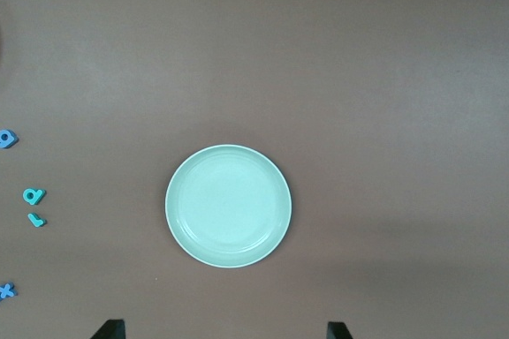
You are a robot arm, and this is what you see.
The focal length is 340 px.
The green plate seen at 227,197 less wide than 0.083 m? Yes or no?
No

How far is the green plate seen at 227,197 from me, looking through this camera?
Around 55.6 cm

